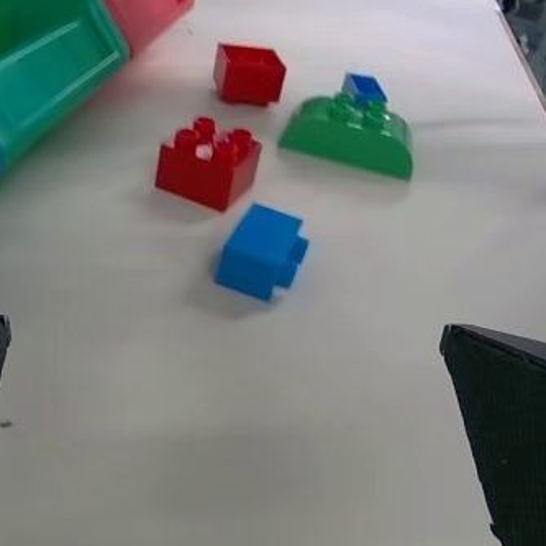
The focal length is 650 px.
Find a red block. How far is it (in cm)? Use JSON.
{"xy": [250, 72], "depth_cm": 32.6}
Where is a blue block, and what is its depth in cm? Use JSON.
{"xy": [264, 253], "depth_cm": 20.0}
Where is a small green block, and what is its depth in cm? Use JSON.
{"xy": [333, 127], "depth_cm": 29.1}
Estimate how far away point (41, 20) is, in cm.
27.5
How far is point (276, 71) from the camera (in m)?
0.327
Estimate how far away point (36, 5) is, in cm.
27.2
